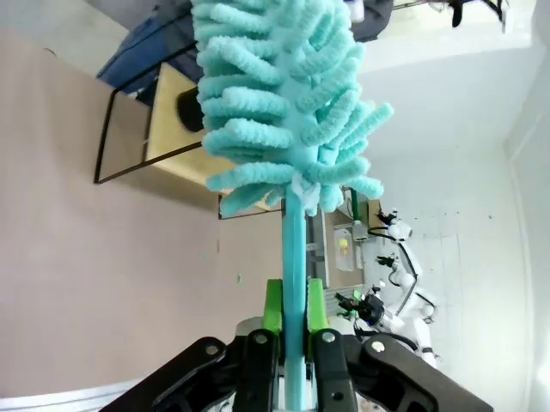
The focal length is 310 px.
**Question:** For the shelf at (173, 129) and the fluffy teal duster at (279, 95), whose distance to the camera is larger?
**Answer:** The shelf.

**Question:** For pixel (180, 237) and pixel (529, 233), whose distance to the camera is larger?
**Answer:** Pixel (529, 233).

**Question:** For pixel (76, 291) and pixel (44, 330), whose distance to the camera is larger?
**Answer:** Pixel (76, 291).

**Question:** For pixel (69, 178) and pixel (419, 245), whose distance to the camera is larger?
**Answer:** Pixel (419, 245).

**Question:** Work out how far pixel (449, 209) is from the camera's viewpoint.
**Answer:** 128.8 inches.

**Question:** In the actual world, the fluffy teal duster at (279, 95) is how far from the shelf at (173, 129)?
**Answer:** 18.0 inches.

